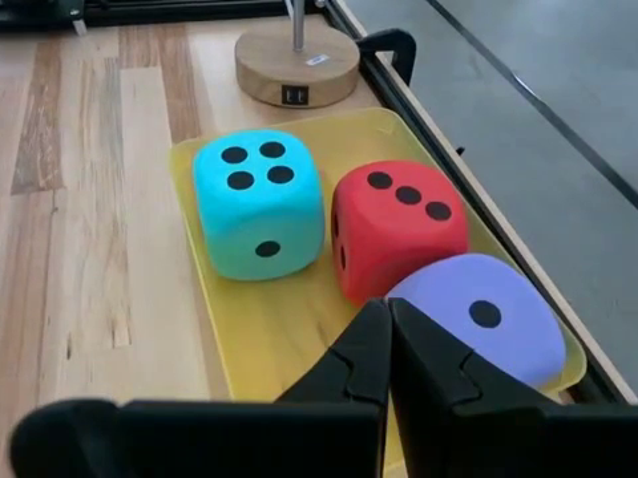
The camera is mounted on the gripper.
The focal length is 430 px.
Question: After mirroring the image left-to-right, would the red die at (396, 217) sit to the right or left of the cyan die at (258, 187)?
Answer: Left

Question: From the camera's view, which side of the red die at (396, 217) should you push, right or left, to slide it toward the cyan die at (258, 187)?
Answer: Right

